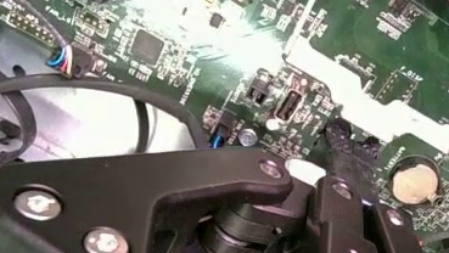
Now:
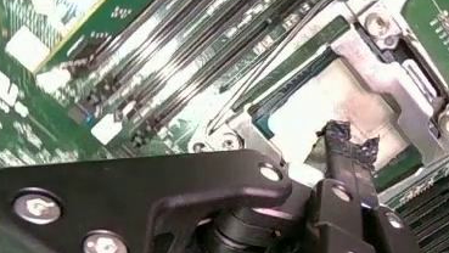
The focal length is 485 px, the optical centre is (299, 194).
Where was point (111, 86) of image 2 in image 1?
out of view
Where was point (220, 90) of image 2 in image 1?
out of view
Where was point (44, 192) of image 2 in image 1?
on the gripper
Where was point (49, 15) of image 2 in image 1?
out of view
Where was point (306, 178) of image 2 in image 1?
moved
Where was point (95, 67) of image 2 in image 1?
out of view
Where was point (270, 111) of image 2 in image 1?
out of view
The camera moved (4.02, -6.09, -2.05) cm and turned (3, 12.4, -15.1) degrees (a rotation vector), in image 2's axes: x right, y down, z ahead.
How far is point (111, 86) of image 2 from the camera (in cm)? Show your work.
In image 1: out of view, so can't triangulate
Depth by eye ≈ 17.4 cm
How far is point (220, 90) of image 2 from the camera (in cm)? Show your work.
In image 1: out of view, so can't triangulate
Depth by eye ≈ 17.8 cm
